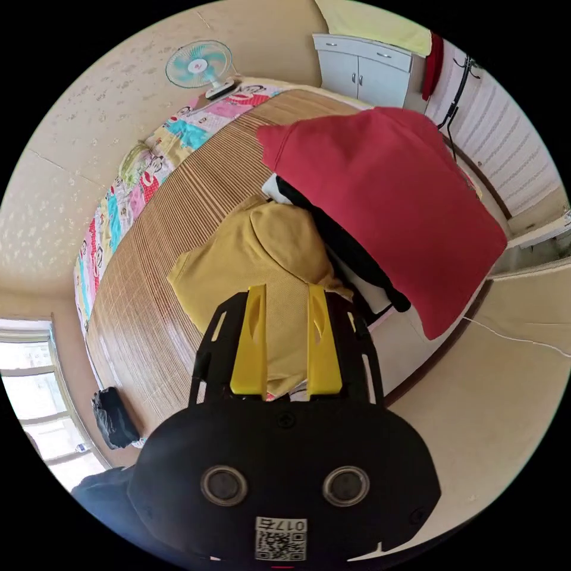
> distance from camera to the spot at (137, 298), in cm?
47.3
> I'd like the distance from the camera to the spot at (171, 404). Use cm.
42.9
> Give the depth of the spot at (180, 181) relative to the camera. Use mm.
466
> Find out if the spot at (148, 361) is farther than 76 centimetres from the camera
Nope.
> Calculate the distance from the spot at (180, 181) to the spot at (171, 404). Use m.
0.808
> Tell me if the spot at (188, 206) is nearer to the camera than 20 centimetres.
Nope.
